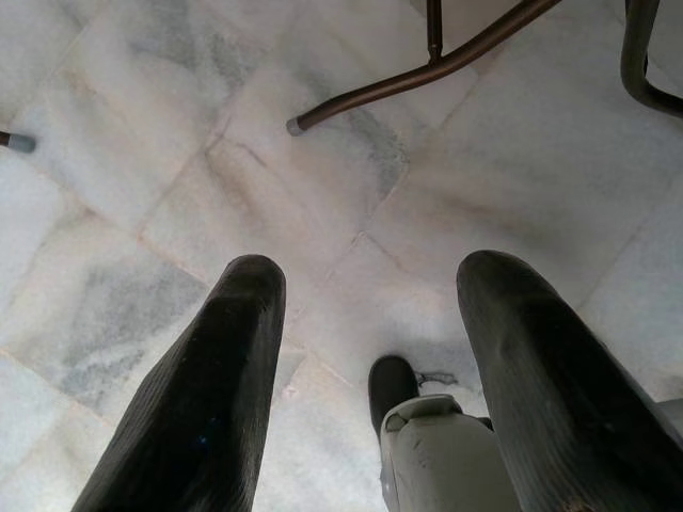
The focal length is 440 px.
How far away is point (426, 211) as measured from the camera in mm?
647

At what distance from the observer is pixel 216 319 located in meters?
0.07

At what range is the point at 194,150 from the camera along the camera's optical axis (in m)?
0.67

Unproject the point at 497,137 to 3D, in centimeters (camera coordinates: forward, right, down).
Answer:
(65.3, 23.1, -17.7)

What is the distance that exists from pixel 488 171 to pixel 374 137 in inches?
7.01

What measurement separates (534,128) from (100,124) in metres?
0.67

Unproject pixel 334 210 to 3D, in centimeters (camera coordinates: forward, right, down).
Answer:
(65.2, -1.4, -6.6)

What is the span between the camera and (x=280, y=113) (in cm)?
66.8

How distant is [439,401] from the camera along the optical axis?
352mm

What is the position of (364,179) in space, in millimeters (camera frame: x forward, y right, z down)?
(654, 30, -112)

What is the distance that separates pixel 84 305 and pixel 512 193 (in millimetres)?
661

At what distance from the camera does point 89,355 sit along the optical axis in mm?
647

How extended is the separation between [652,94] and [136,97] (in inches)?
28.00

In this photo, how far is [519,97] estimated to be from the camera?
0.66 metres

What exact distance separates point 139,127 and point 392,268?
44.6 centimetres

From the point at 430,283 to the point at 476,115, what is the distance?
0.26m

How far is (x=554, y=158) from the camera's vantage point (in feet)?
2.13

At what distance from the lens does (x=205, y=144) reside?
0.67m
